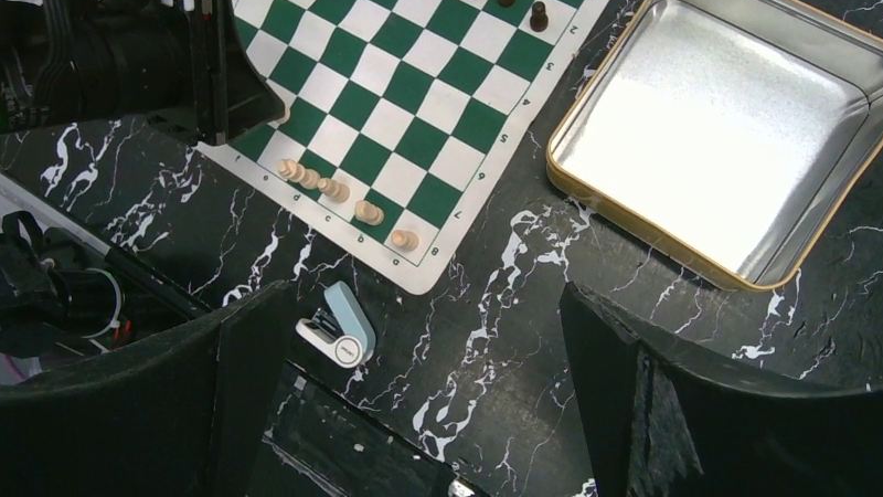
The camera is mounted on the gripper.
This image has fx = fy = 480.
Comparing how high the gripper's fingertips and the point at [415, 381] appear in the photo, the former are higher.
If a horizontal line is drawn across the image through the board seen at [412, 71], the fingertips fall below it.
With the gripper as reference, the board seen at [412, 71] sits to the left.
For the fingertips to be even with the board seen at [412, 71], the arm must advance 12 inches.
